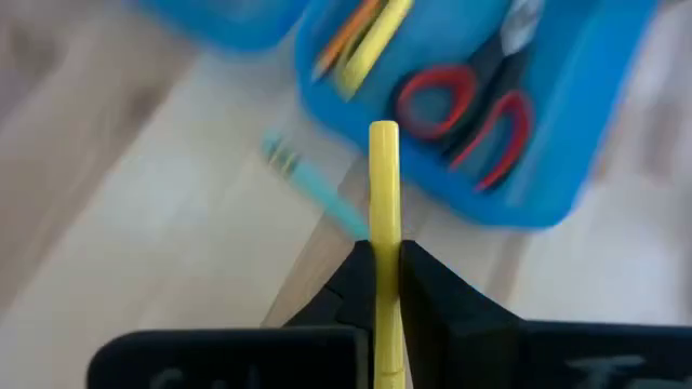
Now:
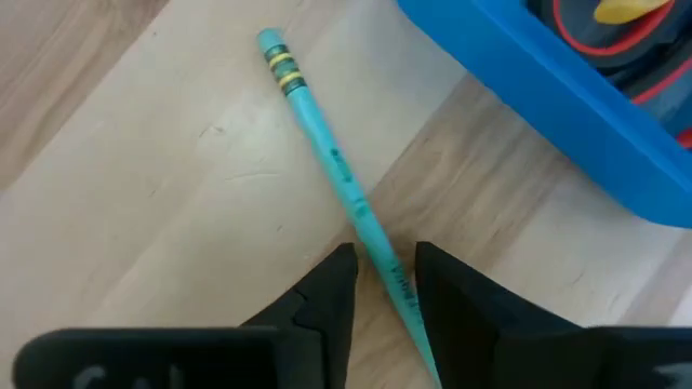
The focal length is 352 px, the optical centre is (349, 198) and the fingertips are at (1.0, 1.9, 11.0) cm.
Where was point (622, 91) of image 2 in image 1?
[444, 159]
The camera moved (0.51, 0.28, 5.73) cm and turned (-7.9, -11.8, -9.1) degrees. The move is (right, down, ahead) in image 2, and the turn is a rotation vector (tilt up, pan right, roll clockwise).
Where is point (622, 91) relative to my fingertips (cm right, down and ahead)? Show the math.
Same point in image 1: (444, 159)
Lens distortion: small
Without the rotation = (444, 159) rotated by (7.9, 11.8, 9.1) degrees = (541, 127)
Shift in x = 541 - 622 = -81 px
Pixels from centre = 541 - 349 = 192 px
Depth = (focal length × move right - pixels from centre × move ahead) / shift = (352 × 0.51 - 192 × 5.73) / (-81) = (179.52 - 1100.16) / (-81) = -920.64 / (-81) = 11.4 cm
Right of the camera ≈ 9.0 cm
Down from the camera ≈ -3.5 cm
Offset = (right, down, depth) - fingertips = (9.0, -3.5, 11.4) - (1.0, 1.9, 11.0) = (8.0, -5.4, 0.4) cm
Would closing now pinch that exact spot? no
